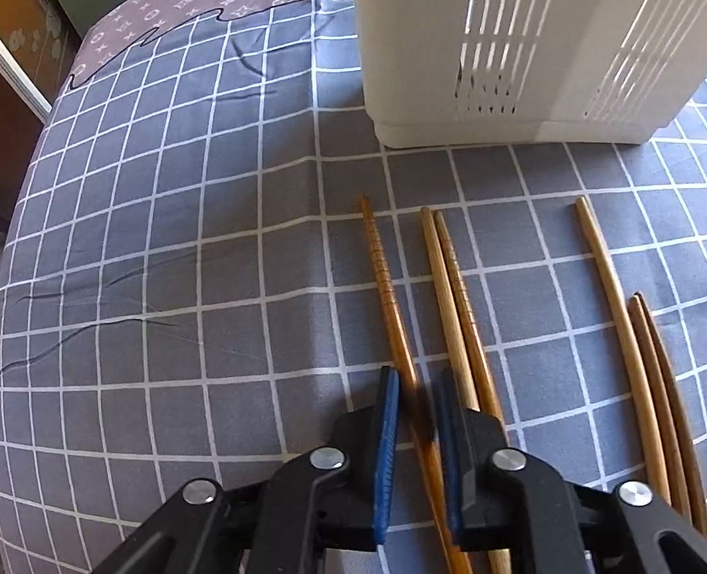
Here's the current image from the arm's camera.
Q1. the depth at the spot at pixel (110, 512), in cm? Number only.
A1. 12.5

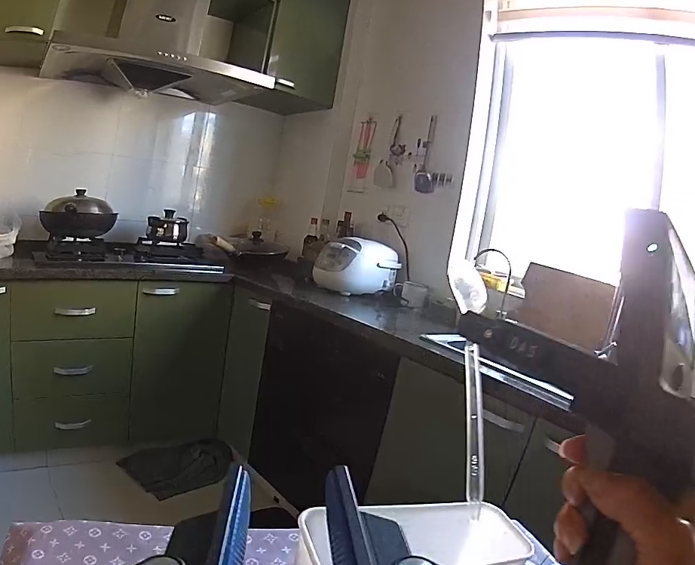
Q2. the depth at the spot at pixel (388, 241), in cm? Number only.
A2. 198.5

